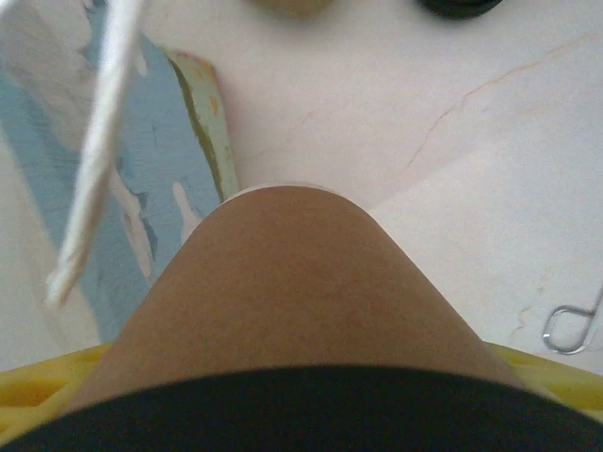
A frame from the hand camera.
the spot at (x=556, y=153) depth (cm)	32.9
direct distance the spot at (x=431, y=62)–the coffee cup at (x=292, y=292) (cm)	32.9
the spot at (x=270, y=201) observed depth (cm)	10.7
